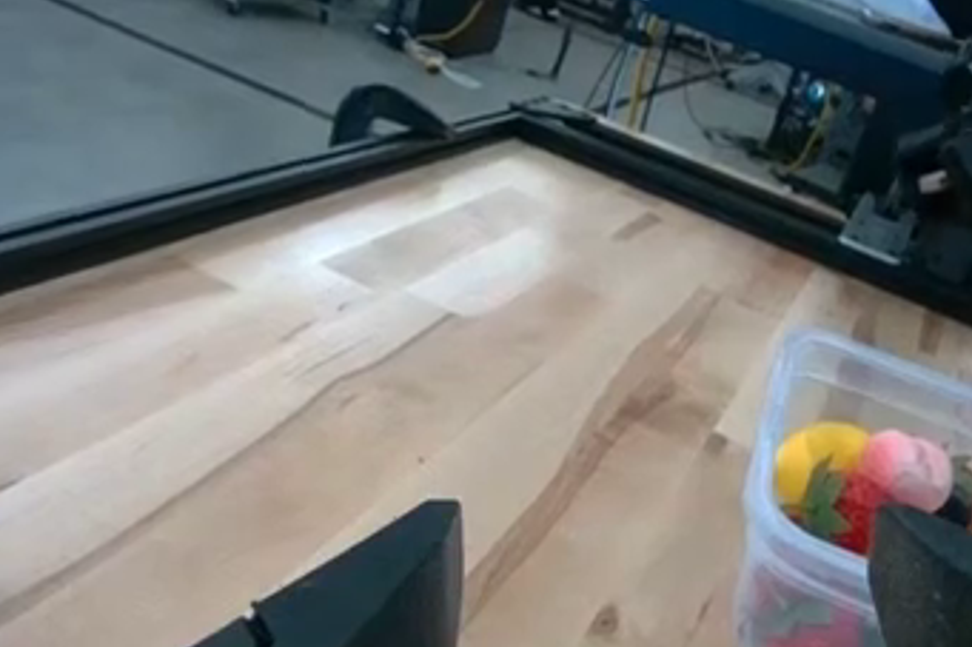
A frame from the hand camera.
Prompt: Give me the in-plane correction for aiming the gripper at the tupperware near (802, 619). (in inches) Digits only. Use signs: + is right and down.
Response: [2.3, 4.6]

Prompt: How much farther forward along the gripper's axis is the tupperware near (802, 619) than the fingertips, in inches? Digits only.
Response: 6.0

